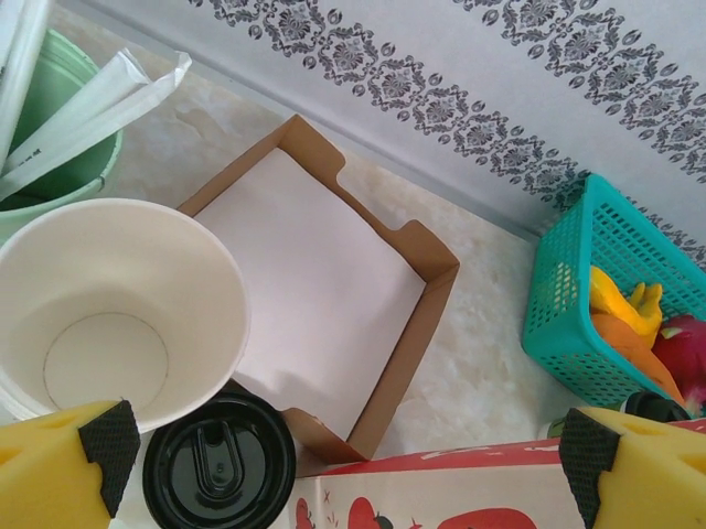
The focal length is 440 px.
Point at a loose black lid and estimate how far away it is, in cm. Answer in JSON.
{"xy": [220, 463], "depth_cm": 27.3}
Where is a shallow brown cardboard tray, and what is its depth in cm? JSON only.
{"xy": [419, 320], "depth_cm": 39.8}
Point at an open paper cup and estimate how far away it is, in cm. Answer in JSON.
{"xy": [110, 320], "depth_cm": 24.4}
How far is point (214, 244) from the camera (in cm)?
18.0
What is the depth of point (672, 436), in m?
0.076
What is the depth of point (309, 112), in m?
0.492
